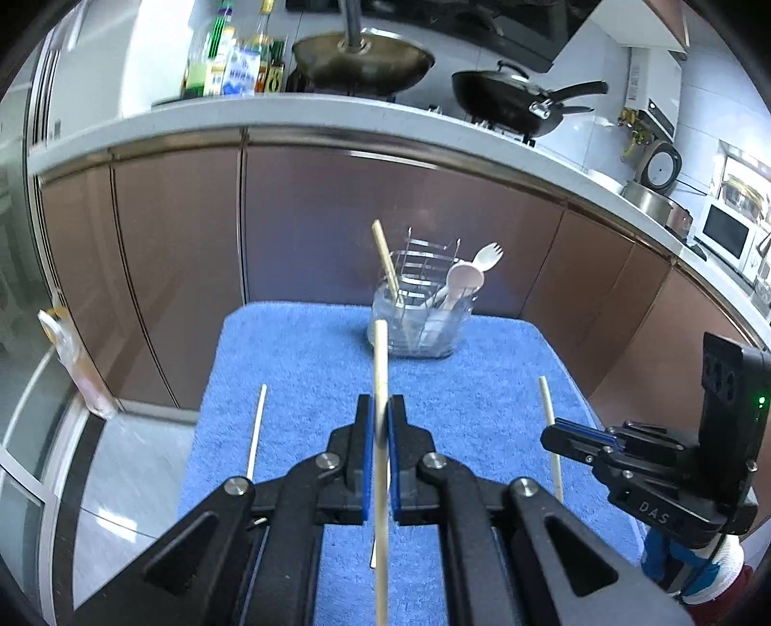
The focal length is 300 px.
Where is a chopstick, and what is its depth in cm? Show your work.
Location: (378, 233)
Edges: (374, 220), (399, 304)
Size in pixels = √((399 − 374)² + (304 − 220)²) = 88 px
Actual size ≈ 11.6 cm
Depth = focal length × actual size / size in pixels = 300 × 11.6 / 88 = 39.5 cm
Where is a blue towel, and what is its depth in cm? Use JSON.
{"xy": [477, 398], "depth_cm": 39.8}
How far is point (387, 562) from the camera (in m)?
0.101
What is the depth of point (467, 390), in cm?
40.9
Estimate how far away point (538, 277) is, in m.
0.548
